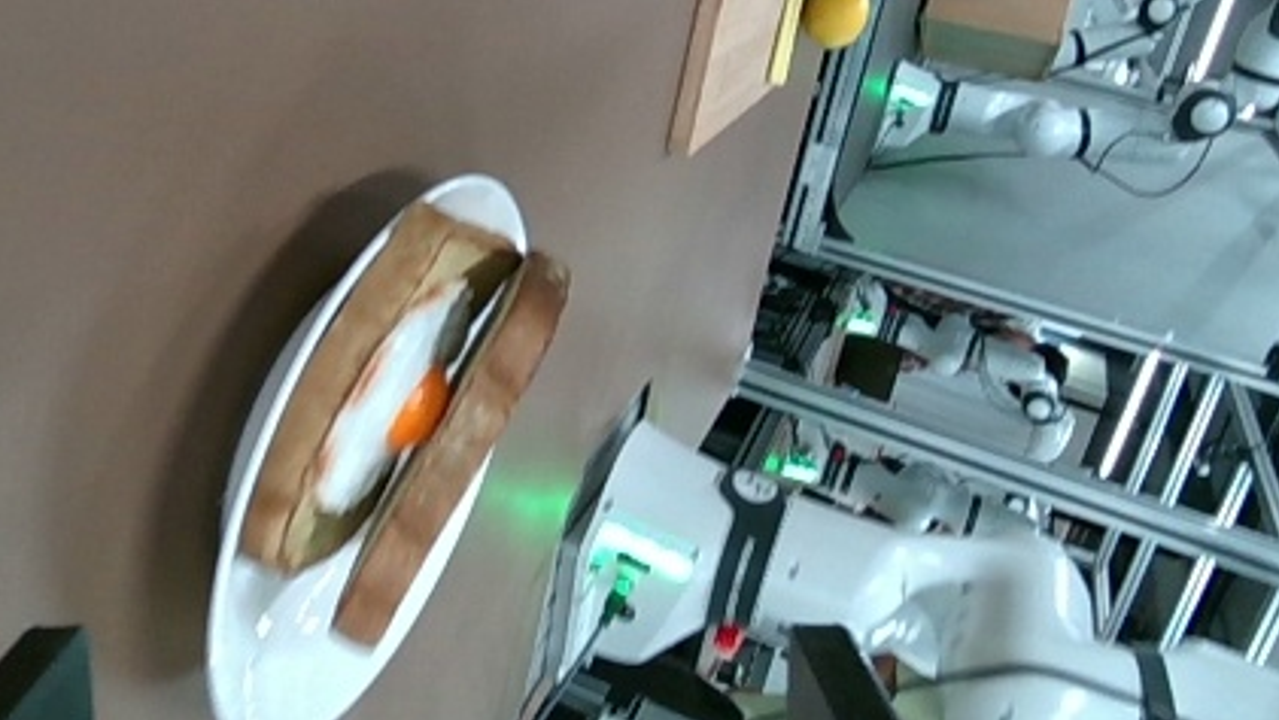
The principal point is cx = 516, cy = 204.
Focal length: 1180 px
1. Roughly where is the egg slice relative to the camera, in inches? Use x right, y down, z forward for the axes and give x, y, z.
(-1.6, 2.6, 15.4)
